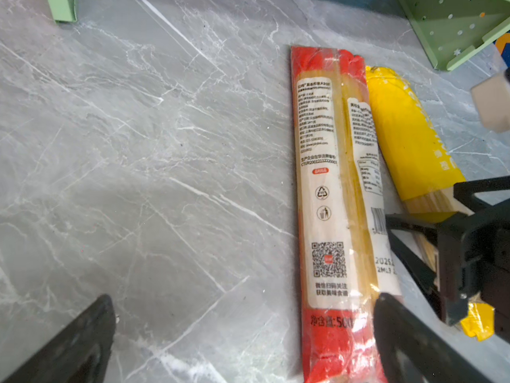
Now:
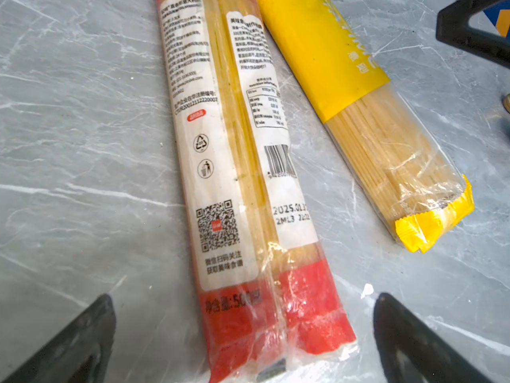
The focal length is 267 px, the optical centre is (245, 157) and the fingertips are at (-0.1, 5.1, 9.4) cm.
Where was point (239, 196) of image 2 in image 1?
[349, 241]
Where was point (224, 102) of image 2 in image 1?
[341, 165]
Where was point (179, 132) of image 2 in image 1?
[303, 179]
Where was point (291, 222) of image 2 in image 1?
[385, 273]
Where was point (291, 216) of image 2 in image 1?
[386, 268]
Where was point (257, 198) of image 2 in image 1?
[363, 247]
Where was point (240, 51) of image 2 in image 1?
[355, 129]
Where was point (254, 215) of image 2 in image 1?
[360, 259]
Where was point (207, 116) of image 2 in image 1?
[329, 173]
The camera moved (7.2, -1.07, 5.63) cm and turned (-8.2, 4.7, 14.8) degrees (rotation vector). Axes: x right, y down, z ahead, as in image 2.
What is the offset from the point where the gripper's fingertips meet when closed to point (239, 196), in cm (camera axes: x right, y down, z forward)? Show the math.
In image 1: (349, 241)
Lens distortion: small
With the camera's turn undone = (349, 241) rotated by (8.2, -4.7, -14.8) degrees = (334, 174)
Parallax in x = 334 - 239 = 95 px
Pixels from centre = 334 - 245 = 89 px
Depth = (focal length * move right - pixels from centre * move ahead) / parallax = (267 * 7.2 - 89 * 5.63) / 95 = (1922.4 - 501.07) / 95 = 1421.33 / 95 = 15.0 cm
Right of the camera = (x - centre x) * depth / focal length = (239 - 245) * 15.0 / 267 = -0.3 cm
Down from the camera = (y - centre y) * depth / focal length = (196 - 157) * 15.0 / 267 = 2.2 cm
Offset = (right, down, depth) - fingertips = (-0.3, 2.2, 15.0) - (-0.1, 5.1, 9.4) = (-0.2, -2.9, 5.6) cm
Would the fingertips close on that exact spot? no
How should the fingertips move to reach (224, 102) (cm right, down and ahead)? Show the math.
In image 1: (341, 165)
Lens distortion: small
With the camera's turn undone = (341, 165) rotated by (8.2, -4.7, -14.8) degrees = (312, 106)
Parallax in x = 312 - 224 = 88 px
Pixels from centre = 312 - 245 = 67 px
Depth = (focal length * move right - pixels from centre * move ahead) / parallax = (267 * 7.2 - 67 * 5.63) / 88 = (1922.4 - 377.21) / 88 = 1545.19 / 88 = 17.6 cm
Right of the camera ~ -1.4 cm
Down from the camera ~ -3.4 cm
Offset = (right, down, depth) - fingertips = (-1.4, -3.4, 17.6) - (-0.1, 5.1, 9.4) = (-1.3, -8.5, 8.2) cm
Would the fingertips close on that exact spot? no
